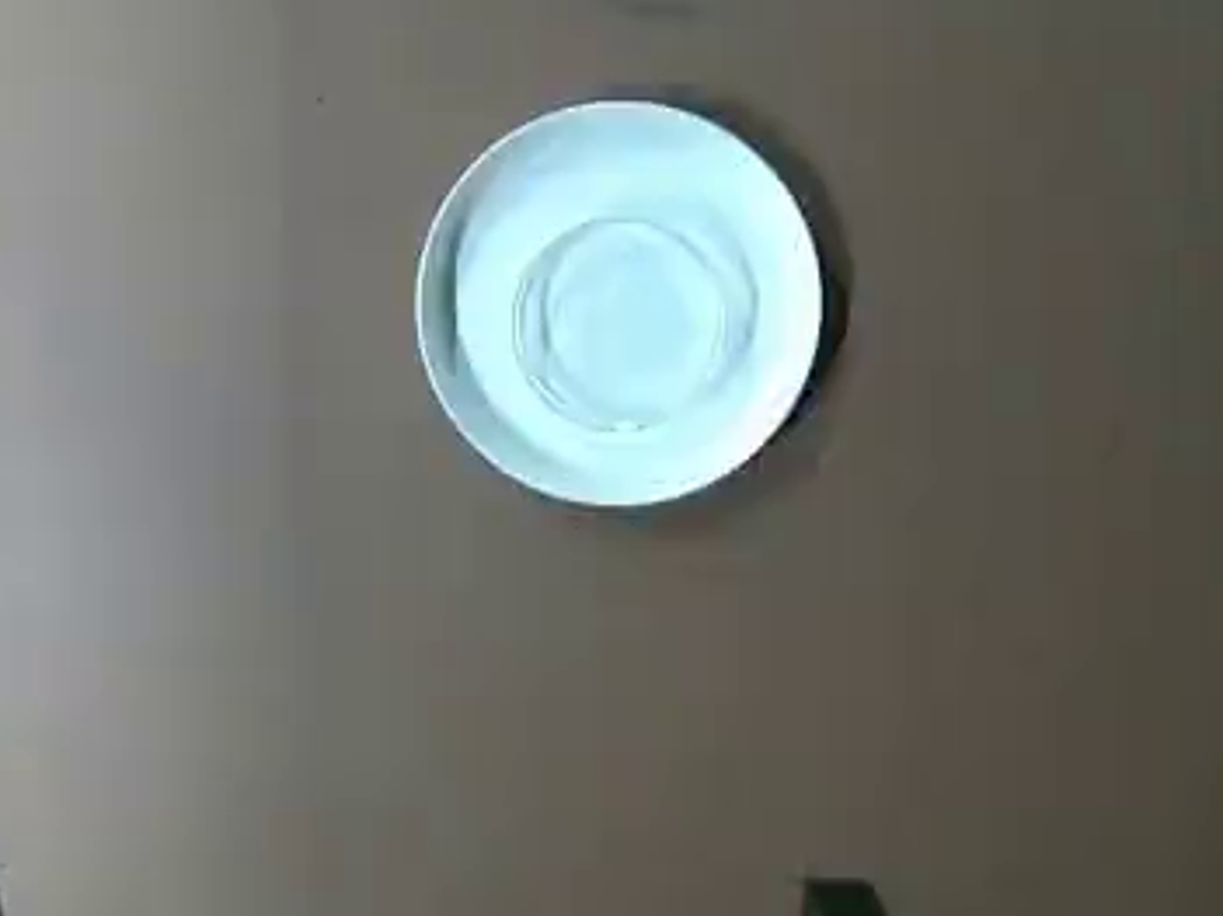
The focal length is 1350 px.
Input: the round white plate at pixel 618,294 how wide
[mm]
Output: 185 mm
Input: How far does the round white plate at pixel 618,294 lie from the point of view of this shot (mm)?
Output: 631 mm
